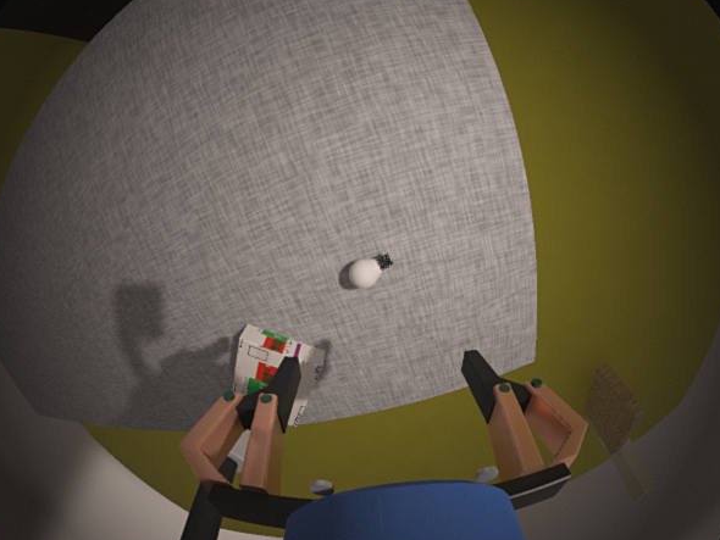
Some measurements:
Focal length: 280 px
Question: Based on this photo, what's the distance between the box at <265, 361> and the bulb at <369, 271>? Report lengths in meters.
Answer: Somewhere around 0.135 meters.

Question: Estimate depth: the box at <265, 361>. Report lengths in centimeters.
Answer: I'd say 24.7 centimeters.

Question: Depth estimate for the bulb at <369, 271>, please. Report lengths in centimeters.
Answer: Looks like 21.6 centimeters.

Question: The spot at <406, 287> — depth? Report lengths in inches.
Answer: 9.7 inches, roughly.

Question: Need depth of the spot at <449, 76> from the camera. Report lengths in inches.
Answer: 6.9 inches from the camera.

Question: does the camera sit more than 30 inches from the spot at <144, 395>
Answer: No.

